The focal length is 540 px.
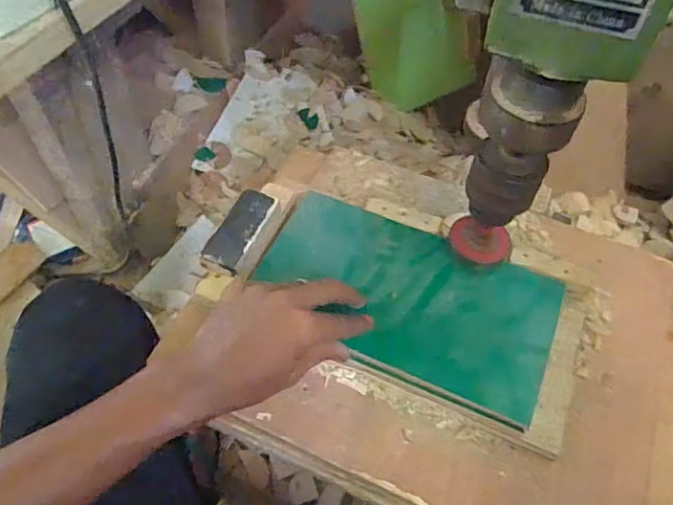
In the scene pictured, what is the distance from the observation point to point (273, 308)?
37.3 cm

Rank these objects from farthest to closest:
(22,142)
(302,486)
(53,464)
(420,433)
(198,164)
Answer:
(198,164) → (302,486) → (22,142) → (420,433) → (53,464)

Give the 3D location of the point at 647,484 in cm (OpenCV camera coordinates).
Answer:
(23.1, 17.2, 39.9)

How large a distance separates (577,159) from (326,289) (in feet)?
2.202

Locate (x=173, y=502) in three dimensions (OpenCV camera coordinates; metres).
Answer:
(-0.132, 0.202, 0.434)

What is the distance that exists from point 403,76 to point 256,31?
0.312 metres

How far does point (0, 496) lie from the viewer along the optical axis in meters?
0.305

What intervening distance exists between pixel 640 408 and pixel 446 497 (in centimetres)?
17.6

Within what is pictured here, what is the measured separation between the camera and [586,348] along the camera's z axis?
46.0 cm

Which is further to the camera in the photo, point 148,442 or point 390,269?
point 390,269

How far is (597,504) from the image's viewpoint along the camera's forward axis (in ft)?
1.279

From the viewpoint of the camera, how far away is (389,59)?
0.914 m

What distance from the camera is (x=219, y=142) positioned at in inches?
34.26

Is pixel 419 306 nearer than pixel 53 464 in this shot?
No

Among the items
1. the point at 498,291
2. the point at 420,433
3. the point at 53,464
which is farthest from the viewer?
the point at 498,291

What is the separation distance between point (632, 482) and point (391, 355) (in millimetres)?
199

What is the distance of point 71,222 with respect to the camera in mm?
777

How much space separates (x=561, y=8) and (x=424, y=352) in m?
0.260

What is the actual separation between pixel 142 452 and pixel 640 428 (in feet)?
1.212

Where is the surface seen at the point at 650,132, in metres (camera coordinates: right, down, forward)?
(0.513, -0.196, 0.876)

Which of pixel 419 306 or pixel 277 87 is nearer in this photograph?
pixel 419 306

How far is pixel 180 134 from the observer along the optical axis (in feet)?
2.792

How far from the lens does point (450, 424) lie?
1.373 feet
